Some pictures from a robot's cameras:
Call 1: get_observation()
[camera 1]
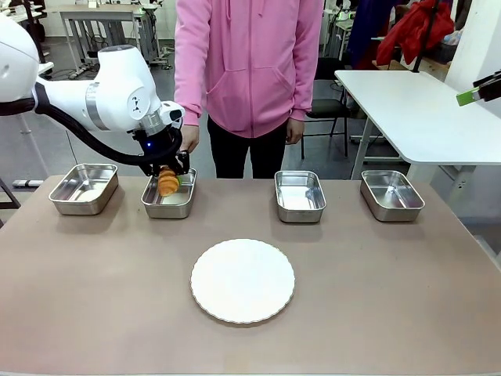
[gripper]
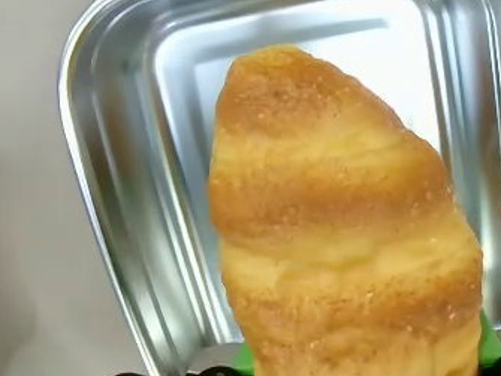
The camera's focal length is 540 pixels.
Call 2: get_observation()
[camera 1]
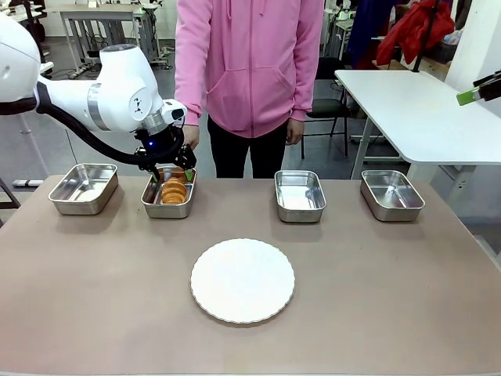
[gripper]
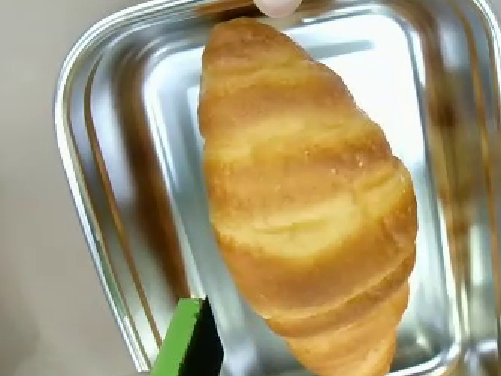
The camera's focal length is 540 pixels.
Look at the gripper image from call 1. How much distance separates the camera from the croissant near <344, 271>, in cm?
9.6 centimetres

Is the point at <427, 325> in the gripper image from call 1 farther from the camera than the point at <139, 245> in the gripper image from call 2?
no

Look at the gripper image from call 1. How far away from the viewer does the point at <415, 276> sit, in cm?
9.5 centimetres

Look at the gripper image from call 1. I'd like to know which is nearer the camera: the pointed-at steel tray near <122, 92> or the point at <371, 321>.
the point at <371, 321>

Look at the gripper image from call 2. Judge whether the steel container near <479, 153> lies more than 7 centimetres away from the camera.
yes

